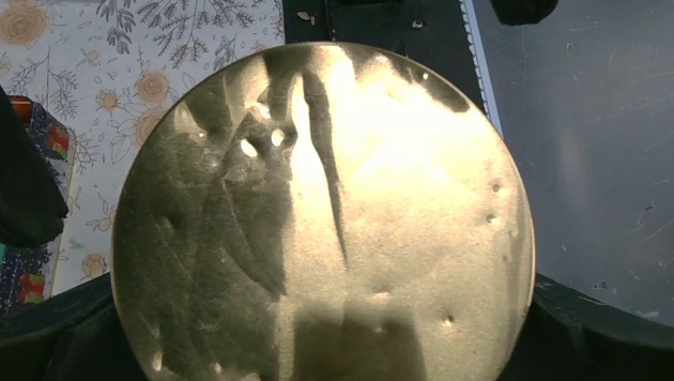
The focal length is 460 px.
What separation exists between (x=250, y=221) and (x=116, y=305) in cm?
2.9

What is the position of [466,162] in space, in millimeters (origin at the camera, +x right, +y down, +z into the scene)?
(26, -6, 90)

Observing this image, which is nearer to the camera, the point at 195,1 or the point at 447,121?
the point at 447,121

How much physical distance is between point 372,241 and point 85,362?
0.05 metres

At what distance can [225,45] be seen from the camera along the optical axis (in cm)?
40.0

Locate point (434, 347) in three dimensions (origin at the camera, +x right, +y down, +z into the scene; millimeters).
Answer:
(18, 28, 83)

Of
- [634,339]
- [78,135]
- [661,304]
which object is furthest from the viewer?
[78,135]

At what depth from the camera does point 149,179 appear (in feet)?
0.29

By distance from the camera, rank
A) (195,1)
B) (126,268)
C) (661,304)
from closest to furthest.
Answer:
(126,268) < (661,304) < (195,1)

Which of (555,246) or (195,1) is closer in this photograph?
(555,246)

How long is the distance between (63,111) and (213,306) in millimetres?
370

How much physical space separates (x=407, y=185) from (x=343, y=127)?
0.02 metres

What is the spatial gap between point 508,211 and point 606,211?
31.6 cm

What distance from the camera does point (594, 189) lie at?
1.172 ft

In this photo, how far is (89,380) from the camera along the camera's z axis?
7.7 cm

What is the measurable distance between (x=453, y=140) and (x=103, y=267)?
32.5cm

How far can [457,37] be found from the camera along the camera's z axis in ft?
1.30

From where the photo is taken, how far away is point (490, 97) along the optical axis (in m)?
0.38

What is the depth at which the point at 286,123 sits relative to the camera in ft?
0.30

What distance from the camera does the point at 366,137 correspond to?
3.57 inches

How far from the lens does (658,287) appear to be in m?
0.34

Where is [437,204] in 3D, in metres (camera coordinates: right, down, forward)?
(0.019, 0.003, 0.088)

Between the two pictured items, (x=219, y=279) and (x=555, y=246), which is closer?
(x=219, y=279)
